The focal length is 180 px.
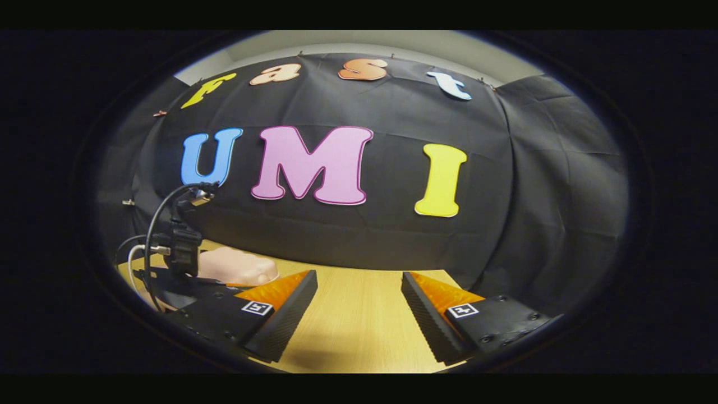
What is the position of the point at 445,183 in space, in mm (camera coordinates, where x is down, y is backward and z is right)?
(-91, -555, 291)

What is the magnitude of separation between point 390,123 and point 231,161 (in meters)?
0.569

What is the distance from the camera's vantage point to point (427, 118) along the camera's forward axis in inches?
20.29

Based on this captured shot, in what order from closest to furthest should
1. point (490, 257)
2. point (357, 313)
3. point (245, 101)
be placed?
1. point (357, 313)
2. point (245, 101)
3. point (490, 257)

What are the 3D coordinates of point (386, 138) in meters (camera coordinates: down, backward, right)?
(-0.243, -0.518, 0.083)

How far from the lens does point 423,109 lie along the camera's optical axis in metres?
0.510

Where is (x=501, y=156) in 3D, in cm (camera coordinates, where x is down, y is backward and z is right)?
(-24.1, -55.5, 60.6)

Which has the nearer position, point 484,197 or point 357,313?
point 357,313

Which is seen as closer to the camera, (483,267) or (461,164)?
(461,164)

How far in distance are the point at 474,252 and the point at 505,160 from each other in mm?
479

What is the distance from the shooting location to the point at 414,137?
0.523m

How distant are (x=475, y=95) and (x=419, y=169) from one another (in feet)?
1.702

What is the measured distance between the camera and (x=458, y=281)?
65.7cm

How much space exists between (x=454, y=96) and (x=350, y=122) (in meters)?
0.449

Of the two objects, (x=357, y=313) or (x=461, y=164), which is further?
(x=461, y=164)

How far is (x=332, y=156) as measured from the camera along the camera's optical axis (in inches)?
20.13

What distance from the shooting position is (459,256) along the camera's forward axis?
622 mm

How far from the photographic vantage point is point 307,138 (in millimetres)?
500

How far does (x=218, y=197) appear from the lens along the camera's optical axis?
52.4 centimetres

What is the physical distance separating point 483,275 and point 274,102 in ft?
3.992

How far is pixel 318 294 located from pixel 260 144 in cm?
57.2

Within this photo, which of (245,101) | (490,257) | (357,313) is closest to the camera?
(357,313)

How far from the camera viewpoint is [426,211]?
0.570 meters
